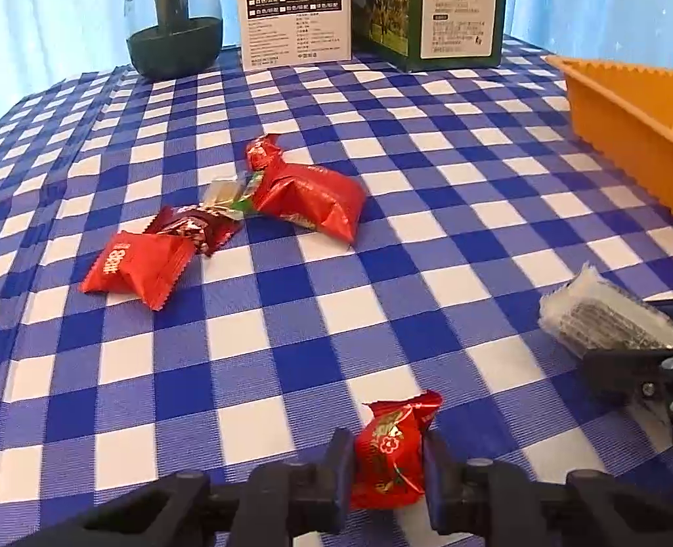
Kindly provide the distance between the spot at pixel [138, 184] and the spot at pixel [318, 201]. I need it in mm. 159 millimetres.
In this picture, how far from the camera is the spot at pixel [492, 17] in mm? 492 millimetres.
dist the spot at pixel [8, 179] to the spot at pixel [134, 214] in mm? 189 millimetres.
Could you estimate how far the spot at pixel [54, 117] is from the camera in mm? 495 millimetres.
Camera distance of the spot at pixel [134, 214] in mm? 311 millimetres.
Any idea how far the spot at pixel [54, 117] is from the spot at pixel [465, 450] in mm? 566 millimetres.
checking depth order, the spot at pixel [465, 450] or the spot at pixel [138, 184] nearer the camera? The spot at pixel [465, 450].
